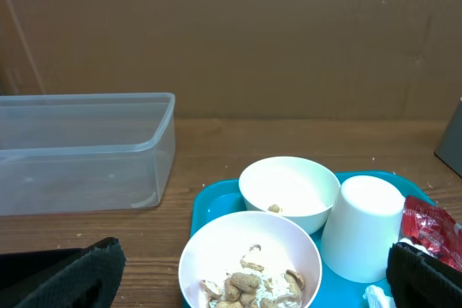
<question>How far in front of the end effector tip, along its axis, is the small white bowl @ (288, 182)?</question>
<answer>24.9 centimeters</answer>
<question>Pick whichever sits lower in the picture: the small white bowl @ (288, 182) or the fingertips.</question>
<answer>The fingertips</answer>
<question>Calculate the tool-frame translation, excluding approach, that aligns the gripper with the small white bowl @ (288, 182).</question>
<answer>Right by 4.3 centimeters / down by 12.6 centimeters</answer>
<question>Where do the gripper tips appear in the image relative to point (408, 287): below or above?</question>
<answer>Above</answer>
